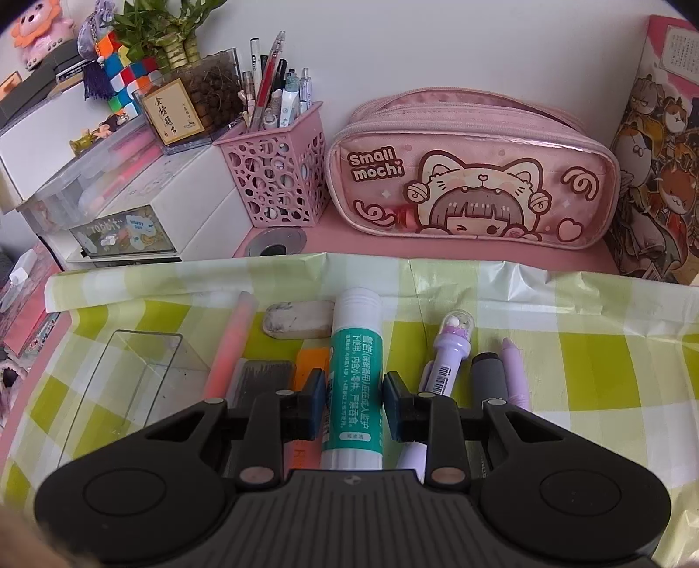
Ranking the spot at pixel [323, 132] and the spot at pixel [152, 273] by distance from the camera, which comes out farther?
The spot at pixel [323, 132].

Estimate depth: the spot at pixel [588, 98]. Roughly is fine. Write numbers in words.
Eighteen centimetres.

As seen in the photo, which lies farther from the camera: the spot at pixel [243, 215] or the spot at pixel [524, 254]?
The spot at pixel [243, 215].

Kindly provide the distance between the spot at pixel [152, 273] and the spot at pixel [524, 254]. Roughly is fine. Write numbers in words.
Twenty-eight centimetres.

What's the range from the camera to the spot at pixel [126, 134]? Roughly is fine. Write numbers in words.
Twenty-one centimetres.

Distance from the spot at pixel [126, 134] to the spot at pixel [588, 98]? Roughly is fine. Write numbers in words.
Forty centimetres.

